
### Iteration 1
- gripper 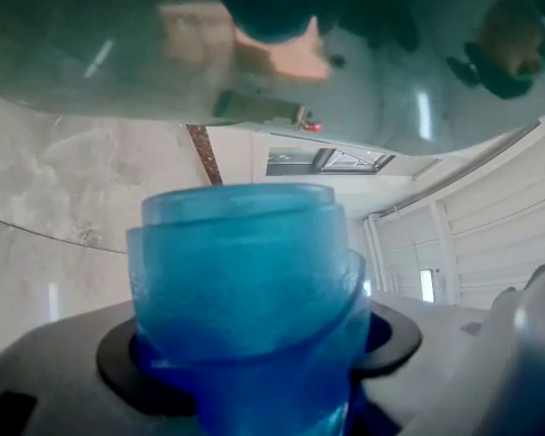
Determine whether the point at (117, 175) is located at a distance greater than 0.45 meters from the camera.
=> No.
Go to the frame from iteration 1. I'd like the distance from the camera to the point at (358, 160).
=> Approximately 1.85 meters.
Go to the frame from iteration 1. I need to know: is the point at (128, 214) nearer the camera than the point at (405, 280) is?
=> Yes.

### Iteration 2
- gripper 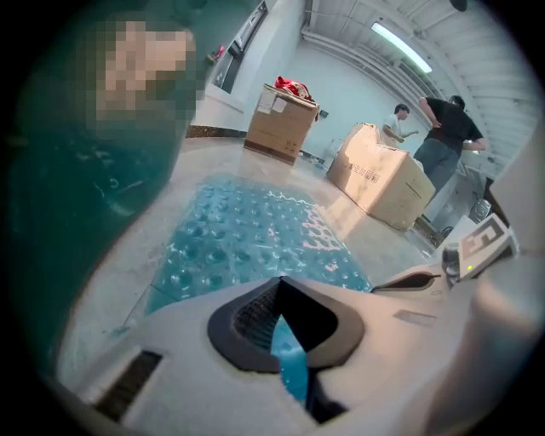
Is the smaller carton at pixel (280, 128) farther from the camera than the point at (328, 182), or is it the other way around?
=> The point at (328, 182).
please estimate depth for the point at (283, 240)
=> Approximately 0.27 meters.
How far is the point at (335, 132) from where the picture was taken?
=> Approximately 2.44 meters.
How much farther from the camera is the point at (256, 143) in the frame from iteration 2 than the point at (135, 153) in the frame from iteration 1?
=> 0.63 meters.
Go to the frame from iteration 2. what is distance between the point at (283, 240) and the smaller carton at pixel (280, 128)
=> Approximately 0.97 meters.
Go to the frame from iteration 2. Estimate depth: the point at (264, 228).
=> Approximately 0.28 meters.
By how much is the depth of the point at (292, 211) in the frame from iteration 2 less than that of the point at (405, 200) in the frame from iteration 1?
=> 1.91 meters.
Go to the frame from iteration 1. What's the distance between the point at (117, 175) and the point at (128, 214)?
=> Approximately 0.09 meters.
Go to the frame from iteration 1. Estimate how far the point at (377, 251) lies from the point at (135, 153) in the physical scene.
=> Approximately 3.38 meters.
